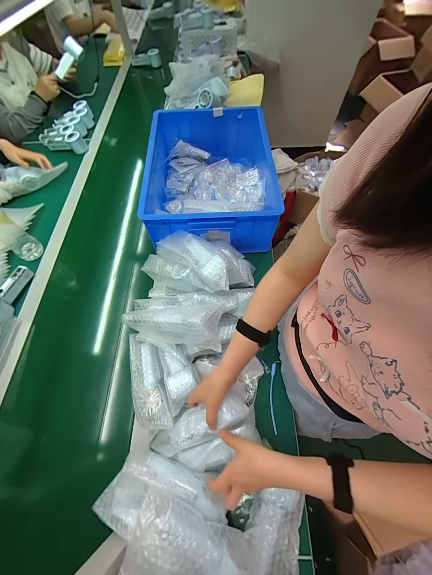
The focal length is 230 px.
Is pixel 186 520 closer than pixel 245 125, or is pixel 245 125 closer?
pixel 186 520

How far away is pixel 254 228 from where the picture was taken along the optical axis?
1.972 feet

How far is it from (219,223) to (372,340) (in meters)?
0.420

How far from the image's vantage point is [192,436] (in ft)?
1.398

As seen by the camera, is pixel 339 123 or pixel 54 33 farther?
pixel 339 123

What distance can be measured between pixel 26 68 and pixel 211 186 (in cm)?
108.8

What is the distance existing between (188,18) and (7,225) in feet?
3.324

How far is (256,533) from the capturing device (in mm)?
376

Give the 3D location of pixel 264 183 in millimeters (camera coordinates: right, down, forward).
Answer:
(140, -300, 675)

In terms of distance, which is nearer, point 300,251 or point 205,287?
point 300,251

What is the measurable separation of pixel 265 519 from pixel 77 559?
46.5 centimetres

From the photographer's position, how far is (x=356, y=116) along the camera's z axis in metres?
1.962

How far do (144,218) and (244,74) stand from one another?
952mm

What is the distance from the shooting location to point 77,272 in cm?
117.3

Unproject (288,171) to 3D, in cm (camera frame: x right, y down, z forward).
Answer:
(31.3, -50.1, 100.6)

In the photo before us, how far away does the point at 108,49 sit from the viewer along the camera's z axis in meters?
1.259

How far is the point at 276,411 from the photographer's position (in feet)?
1.656

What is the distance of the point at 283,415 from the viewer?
0.499 m

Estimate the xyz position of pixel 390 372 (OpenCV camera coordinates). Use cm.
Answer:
(15.2, 7.5, 20.4)

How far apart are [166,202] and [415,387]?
2.398 ft

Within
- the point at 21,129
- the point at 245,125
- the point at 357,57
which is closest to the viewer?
the point at 245,125

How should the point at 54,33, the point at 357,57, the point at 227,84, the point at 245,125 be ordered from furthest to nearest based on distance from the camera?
the point at 357,57 → the point at 54,33 → the point at 227,84 → the point at 245,125

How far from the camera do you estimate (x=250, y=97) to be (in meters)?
0.958
